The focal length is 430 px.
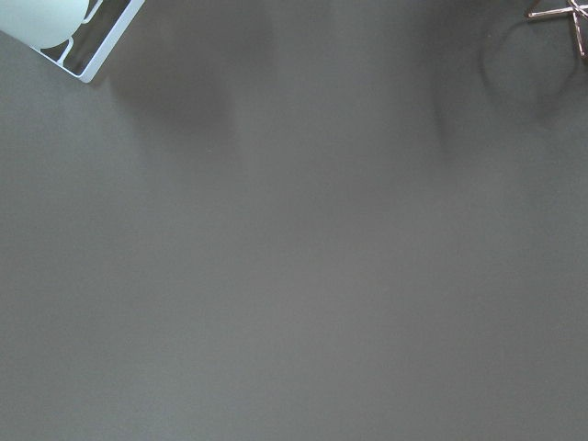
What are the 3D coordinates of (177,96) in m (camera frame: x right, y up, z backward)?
(-0.105, 0.113, -0.383)

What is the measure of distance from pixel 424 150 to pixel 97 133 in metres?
0.29

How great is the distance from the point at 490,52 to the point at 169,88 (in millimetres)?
282

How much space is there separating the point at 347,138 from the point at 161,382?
10.54 inches

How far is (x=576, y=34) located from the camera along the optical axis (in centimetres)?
36.3

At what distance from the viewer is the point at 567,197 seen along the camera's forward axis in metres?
0.36

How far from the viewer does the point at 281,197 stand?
37.3 centimetres

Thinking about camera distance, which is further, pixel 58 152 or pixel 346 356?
pixel 58 152

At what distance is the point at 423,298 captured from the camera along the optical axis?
36.2cm

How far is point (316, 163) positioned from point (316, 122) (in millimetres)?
36

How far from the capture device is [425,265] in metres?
0.36

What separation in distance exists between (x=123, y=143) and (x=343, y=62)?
0.683 ft

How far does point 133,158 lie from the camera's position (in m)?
0.38

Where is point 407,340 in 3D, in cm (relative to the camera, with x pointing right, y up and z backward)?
(9.5, -9.9, -36.1)

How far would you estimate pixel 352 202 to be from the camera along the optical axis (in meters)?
0.37

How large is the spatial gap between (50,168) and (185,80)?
14.6cm

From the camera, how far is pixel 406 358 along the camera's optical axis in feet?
1.18

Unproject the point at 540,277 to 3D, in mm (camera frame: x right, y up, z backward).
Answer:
(206, -46, -357)

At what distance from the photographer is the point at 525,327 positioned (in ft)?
1.17
